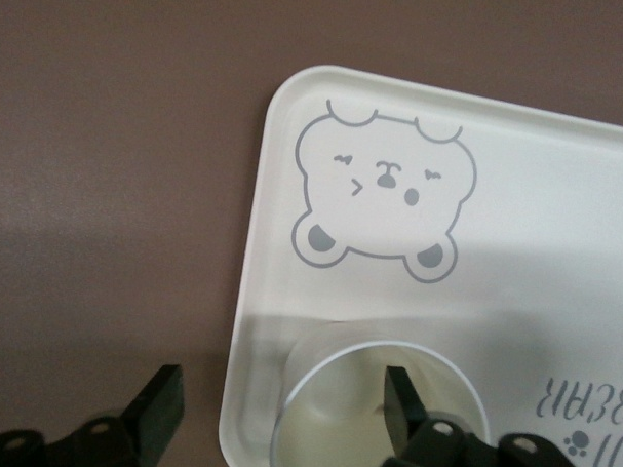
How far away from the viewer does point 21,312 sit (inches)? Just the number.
7.8
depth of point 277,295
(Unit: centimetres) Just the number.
21.0
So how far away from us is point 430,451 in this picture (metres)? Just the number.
0.100
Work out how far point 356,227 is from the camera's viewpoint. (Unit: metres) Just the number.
0.217
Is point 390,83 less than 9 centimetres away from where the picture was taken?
no
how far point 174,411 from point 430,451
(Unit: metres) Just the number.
0.093
